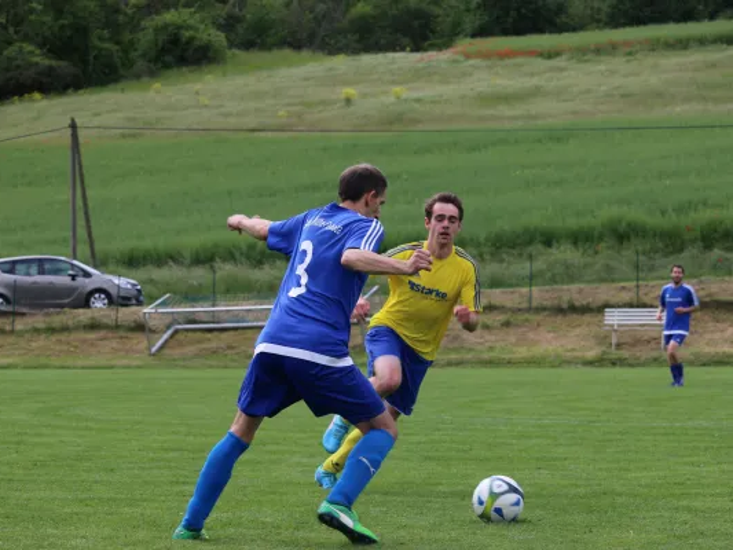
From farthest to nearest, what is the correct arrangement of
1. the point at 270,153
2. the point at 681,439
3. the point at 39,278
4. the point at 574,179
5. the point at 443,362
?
the point at 270,153, the point at 574,179, the point at 39,278, the point at 443,362, the point at 681,439

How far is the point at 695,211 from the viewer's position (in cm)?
4639

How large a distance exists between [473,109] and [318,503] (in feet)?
209

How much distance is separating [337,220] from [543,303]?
2767 cm

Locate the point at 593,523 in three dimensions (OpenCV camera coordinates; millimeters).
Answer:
(1321, 1445, 7651)

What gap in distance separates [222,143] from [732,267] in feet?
120

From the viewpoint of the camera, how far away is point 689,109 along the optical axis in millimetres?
66151

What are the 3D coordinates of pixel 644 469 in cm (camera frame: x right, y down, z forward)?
(214, 150, 1012)

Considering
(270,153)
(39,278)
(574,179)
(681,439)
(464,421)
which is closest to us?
(681,439)

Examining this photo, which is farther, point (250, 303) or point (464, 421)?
point (250, 303)

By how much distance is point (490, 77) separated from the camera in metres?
79.7

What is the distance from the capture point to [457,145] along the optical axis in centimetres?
6401

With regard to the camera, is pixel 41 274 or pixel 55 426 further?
pixel 41 274

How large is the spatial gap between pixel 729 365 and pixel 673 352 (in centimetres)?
839

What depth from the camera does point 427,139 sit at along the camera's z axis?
2562 inches

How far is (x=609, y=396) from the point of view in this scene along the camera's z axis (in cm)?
1857

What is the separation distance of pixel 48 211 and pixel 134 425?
1747 inches

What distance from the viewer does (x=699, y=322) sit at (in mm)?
32576

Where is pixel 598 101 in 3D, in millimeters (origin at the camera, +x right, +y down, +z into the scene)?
(12338, -9236, 69769)

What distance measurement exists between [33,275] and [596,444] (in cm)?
2688

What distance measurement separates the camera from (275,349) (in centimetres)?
687

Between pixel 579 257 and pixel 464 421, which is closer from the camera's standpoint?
pixel 464 421

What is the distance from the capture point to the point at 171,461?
35.4 ft
